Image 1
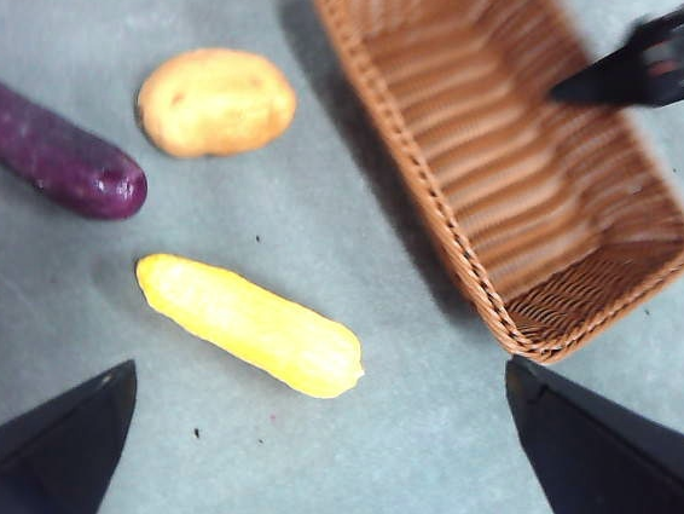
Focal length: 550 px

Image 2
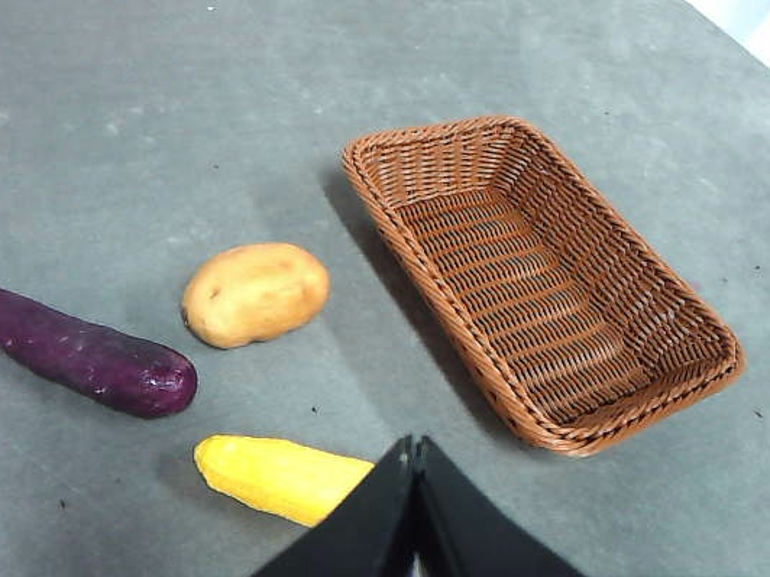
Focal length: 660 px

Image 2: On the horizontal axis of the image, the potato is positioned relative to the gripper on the left.
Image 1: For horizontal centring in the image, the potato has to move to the right.
